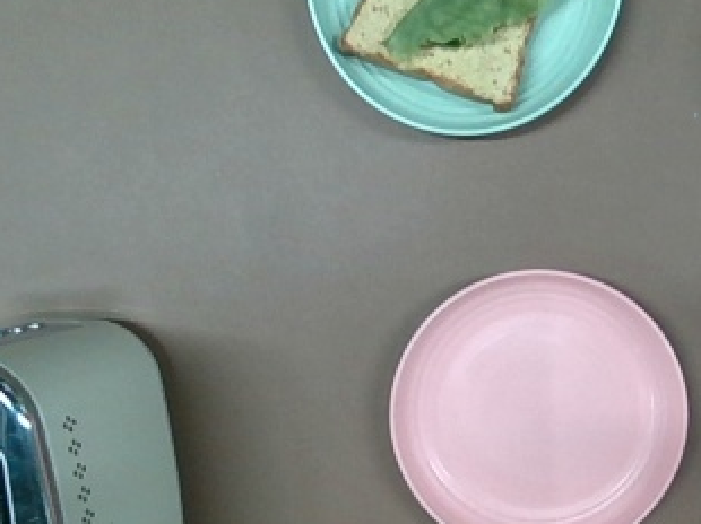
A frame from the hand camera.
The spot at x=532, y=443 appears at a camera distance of 59.0 cm.
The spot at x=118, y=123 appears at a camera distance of 63.4 cm.
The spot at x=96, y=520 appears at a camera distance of 50.8 cm.
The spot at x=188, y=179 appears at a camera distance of 62.7 cm.
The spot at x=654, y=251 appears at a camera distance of 57.1 cm.
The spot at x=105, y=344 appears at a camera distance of 58.4 cm.
